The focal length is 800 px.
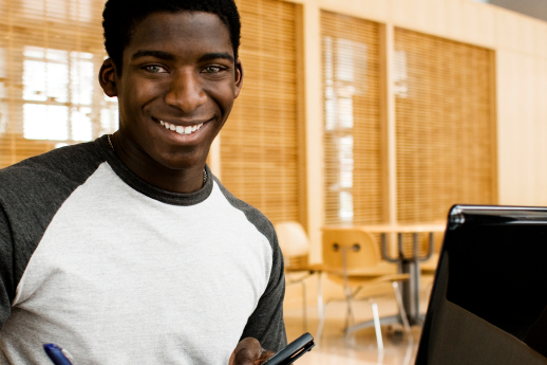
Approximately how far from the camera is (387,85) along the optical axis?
871cm

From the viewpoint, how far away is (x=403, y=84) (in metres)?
9.02

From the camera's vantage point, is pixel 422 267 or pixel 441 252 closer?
pixel 441 252

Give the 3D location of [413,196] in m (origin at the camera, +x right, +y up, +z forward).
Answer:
(1.58, -0.16, 9.12)

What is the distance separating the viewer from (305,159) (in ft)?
25.2

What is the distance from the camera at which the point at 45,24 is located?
567 cm

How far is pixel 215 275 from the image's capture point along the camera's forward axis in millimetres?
1235

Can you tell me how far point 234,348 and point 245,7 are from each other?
20.8 ft

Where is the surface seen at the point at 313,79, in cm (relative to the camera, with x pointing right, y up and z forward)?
(38, 99, 779)

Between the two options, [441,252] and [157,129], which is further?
[157,129]

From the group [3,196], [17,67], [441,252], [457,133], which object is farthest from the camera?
[457,133]

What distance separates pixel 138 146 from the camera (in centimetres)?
125

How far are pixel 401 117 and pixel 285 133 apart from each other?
189 cm

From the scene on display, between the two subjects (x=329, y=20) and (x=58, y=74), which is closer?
(x=58, y=74)

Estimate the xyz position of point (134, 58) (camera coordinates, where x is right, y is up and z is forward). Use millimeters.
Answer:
(-210, 186, 1211)

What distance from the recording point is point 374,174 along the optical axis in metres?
8.64

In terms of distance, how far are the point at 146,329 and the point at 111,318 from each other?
0.06 m

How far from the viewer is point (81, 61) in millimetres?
5920

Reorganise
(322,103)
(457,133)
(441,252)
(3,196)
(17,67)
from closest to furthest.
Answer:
(441,252)
(3,196)
(17,67)
(322,103)
(457,133)

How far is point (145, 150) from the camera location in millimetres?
1240

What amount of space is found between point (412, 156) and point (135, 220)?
8151mm

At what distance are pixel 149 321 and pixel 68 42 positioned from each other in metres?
5.01

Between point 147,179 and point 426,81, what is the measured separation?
333 inches
